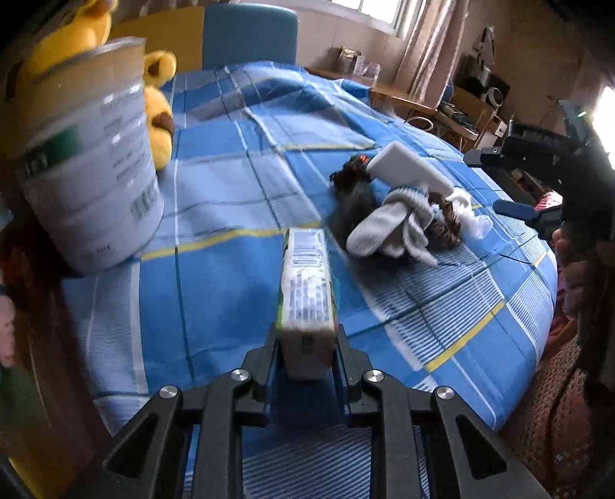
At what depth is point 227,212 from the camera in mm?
205

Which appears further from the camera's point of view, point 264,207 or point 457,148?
point 457,148

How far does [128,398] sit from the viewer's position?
9.4 centimetres

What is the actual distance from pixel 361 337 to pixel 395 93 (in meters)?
1.17

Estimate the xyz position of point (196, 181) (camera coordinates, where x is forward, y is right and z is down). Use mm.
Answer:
(224, -117, -94)

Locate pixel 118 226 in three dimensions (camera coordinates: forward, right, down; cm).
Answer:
(13.4, -13.9, -3.1)

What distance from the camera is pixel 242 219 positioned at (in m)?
0.20

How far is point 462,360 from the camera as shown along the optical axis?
14.7 cm

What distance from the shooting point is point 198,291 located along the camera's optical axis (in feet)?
0.50

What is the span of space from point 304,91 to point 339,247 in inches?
16.40

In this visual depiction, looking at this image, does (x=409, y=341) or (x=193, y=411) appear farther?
(x=409, y=341)

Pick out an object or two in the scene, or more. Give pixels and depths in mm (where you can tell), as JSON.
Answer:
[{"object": "bed", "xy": [215, 292], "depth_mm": 155}, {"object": "tin can", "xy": [88, 161]}, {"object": "yellow plush bear", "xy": [156, 111], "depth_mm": 185}, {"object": "tissue pack", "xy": [306, 292], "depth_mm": 97}]

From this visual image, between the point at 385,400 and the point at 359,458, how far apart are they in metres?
0.08

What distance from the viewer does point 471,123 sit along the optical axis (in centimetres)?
113.2

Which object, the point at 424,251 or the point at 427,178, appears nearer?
the point at 424,251

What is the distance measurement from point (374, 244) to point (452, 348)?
107 millimetres

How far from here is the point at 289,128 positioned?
1.116 ft

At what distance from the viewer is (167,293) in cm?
14.8
